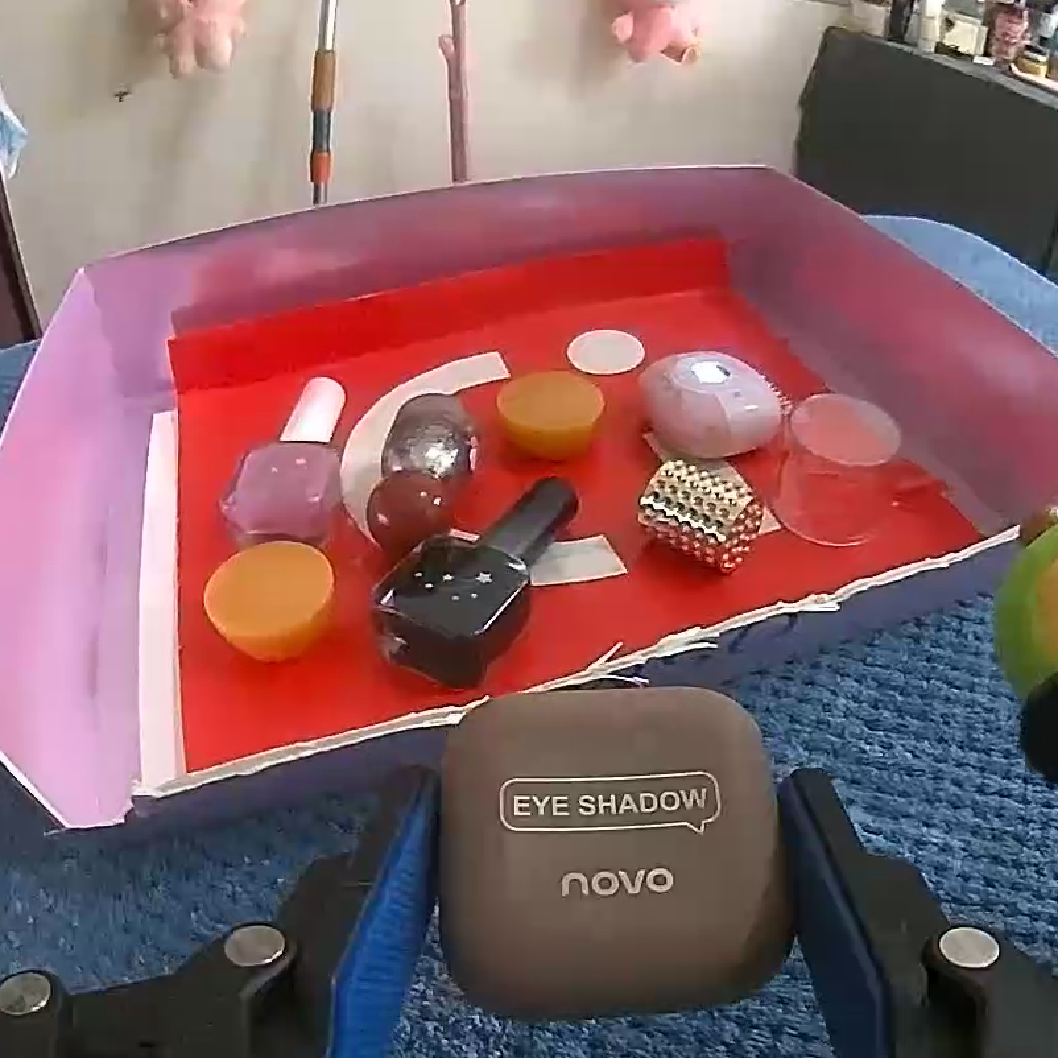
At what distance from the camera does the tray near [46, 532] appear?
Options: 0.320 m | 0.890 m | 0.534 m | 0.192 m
0.192 m
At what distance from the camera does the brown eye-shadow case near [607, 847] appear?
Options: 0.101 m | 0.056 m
0.101 m
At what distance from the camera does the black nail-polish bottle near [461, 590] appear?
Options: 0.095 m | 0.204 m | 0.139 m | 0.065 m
0.204 m
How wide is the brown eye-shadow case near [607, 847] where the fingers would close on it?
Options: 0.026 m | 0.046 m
0.046 m
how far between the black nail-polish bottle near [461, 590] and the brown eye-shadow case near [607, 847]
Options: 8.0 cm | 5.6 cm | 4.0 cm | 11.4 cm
11.4 cm
